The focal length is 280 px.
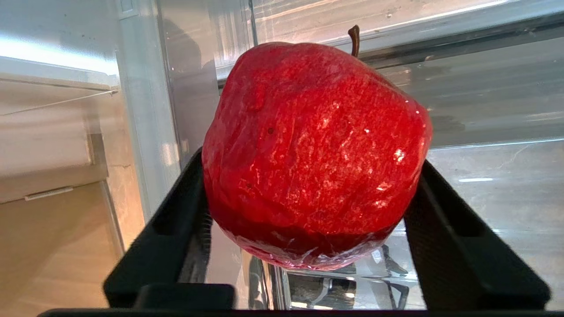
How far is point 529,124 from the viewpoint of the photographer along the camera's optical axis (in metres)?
0.151

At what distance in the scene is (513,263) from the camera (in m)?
0.069

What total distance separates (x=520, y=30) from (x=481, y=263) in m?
0.142

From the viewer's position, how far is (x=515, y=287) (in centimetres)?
6.3

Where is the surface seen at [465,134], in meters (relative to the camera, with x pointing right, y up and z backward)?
(0.105, 0.016, -0.163)

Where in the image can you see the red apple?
(315,149)

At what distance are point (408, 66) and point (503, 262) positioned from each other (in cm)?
12.8

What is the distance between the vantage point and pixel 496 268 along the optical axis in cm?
6.7

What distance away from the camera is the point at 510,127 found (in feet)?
0.507

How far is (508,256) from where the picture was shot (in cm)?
7.0

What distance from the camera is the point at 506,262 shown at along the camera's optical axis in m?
0.069

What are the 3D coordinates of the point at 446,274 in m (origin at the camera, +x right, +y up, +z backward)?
(0.045, -0.031, -0.078)

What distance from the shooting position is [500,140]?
16.0cm
